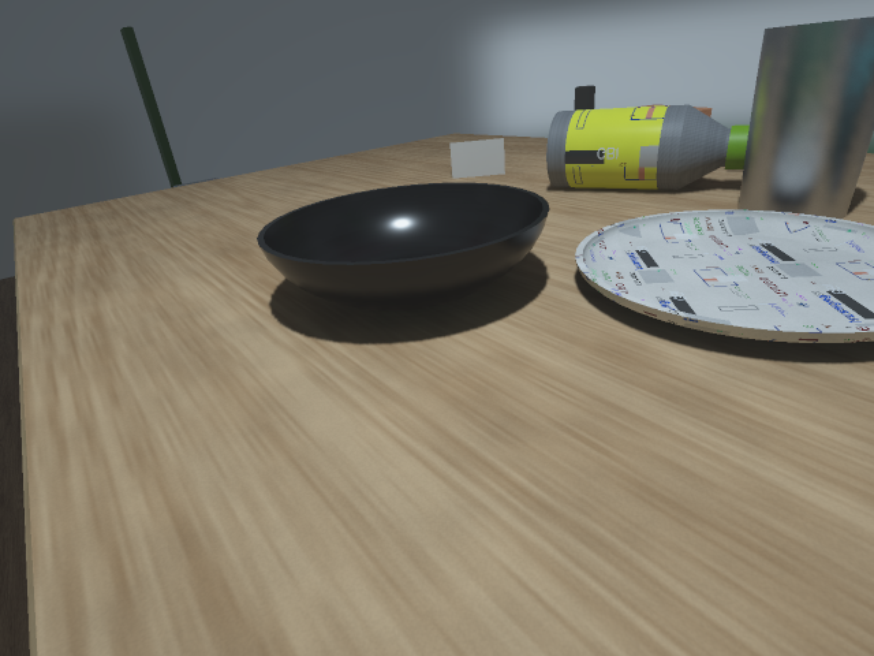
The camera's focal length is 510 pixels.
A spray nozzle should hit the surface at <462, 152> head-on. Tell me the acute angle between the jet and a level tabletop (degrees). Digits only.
0
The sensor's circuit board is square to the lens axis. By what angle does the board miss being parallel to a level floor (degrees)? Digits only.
63
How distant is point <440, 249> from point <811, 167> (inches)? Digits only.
8.4
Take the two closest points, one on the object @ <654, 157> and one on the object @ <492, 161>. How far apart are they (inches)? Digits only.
2.8
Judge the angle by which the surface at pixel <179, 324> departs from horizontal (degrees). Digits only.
0
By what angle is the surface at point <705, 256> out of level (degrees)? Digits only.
0
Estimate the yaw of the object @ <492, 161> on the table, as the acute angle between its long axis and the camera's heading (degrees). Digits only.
4
